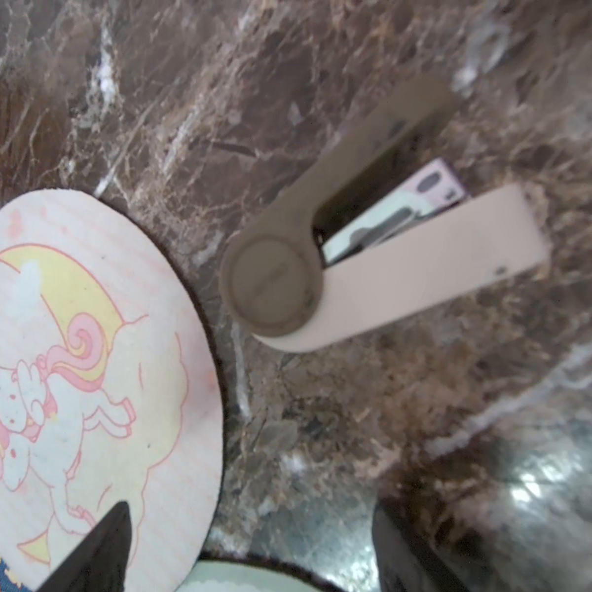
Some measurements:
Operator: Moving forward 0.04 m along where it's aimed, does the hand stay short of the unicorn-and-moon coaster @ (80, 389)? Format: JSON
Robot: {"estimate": true}
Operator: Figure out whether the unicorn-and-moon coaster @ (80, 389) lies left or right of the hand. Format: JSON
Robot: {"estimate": "left"}
